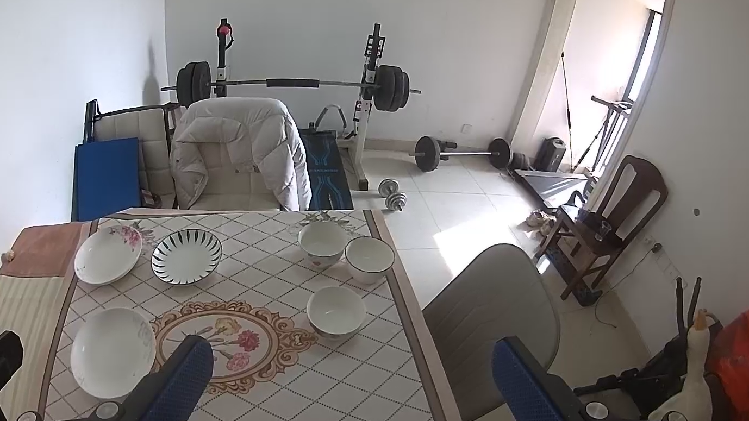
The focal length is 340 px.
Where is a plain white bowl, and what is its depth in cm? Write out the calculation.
Pixel: (334, 310)
Edge pixels: (309, 321), (363, 302)
Apparent span = sqrt((363 - 309)^2 + (321 - 302)^2) = 57 px
True span ≈ 11.6 cm
Depth = focal length * true span / apparent span = 340 * 11.6 / 57 = 69.2 cm
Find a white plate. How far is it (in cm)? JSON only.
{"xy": [186, 256], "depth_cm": 75.6}
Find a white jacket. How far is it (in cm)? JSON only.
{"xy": [219, 136], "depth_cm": 123.5}
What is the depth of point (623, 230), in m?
1.632
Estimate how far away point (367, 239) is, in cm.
80.3
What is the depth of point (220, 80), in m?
1.877
